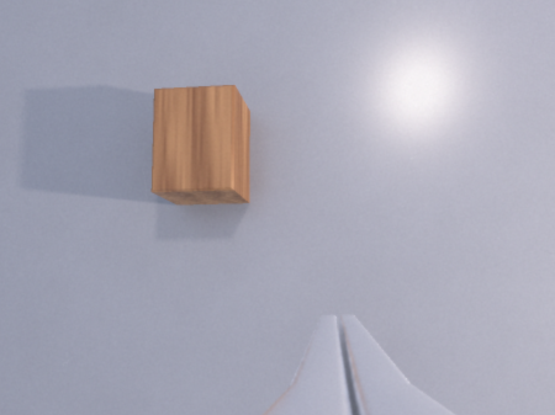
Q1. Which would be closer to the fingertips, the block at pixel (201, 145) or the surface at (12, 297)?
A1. the block at pixel (201, 145)

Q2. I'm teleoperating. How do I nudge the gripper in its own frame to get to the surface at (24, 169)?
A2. left: 0.157 m / up: 0.025 m / forward: 0.142 m

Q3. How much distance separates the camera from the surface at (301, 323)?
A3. 0.252 m

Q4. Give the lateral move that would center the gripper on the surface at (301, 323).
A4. left: 0.010 m

